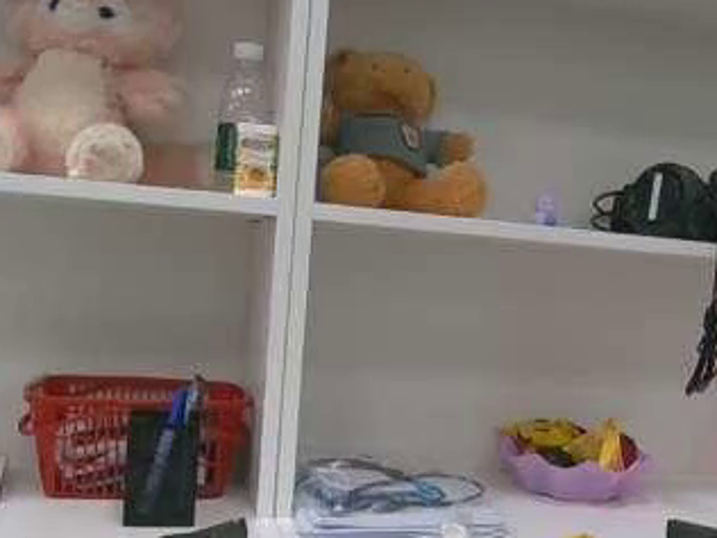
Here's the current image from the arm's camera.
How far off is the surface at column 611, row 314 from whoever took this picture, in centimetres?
112
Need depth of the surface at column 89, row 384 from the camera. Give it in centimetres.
96
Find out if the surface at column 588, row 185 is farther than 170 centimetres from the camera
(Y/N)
N
